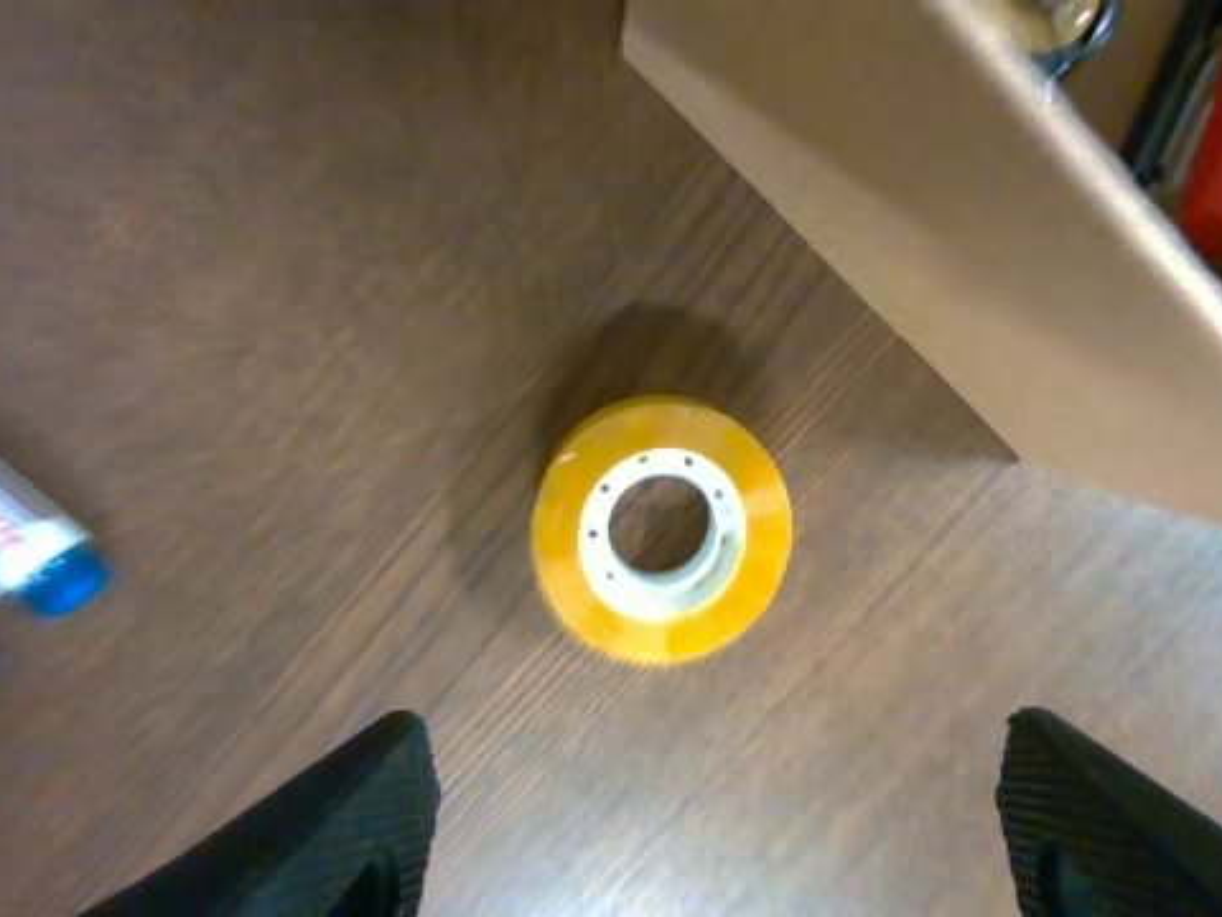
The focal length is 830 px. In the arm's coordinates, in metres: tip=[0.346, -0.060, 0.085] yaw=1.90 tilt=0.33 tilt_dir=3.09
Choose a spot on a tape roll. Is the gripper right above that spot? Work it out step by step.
Tape roll: at (665, 615)
Where the gripper would land: (668, 542)
Offset right in the picture ≈ -0.002 m
Offset up in the picture ≈ -0.011 m
Picture right, in the arm's axes = (cos(yaw), sin(yaw)) = (cos(1.90), sin(1.90)) = (-0.323, 0.946)
Picture up, in the arm's axes = (-sin(yaw), cos(yaw)) = (-0.946, -0.323)
Move = offset right * picture right + offset up * picture up = -0.002 * (-0.323, 0.946) + (-0.011) * (-0.946, -0.323) = (0.011, 0.002) m
Target = tip + move = (0.346, -0.060) + (0.011, 0.002) = (0.357, -0.058) m
Length of the move = sqrt(0.011^2 + 0.002^2) = 0.011 m
Lined up (within 0.02 m)? 0.011 < 0.02, so yes
